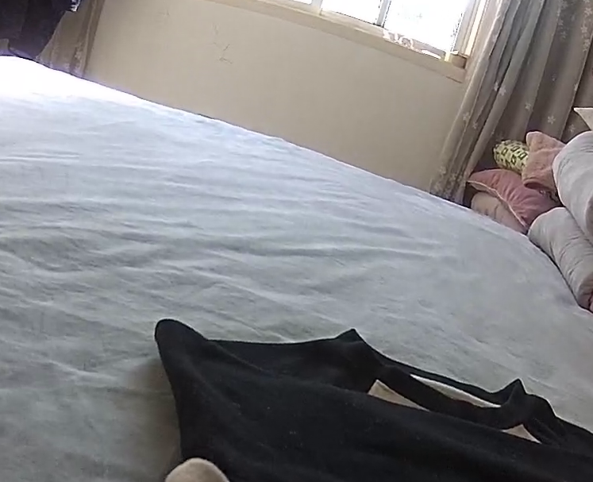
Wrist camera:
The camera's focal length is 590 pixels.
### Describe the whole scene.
A bed with a pale, slightly wrinkled cover fills most of the view, with a black cloth item lying on it in front. Behind it are a plain cream wall, a bright window and patterned curtains. Pillows and rolled bedding are piled up on the right.

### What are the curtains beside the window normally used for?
They are normally used to block light and give privacy.

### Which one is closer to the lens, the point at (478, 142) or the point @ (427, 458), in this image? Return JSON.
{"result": "point @ (427, 458)"}

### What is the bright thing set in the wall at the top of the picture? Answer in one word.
Window

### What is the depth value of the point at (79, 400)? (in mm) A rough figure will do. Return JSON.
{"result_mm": 249}

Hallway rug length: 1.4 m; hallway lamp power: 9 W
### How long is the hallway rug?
The hallway rug is 1.4 m long.

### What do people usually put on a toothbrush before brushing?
Toothpaste

